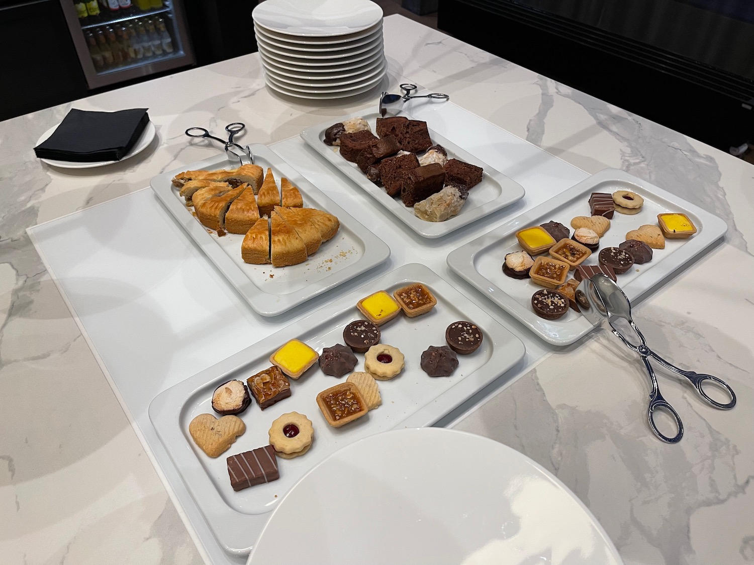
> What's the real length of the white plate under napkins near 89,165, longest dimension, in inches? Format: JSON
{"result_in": 6.4}
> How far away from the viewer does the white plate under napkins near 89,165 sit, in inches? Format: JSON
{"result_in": 40.4}
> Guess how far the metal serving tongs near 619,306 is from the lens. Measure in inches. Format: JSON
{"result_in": 30.9}
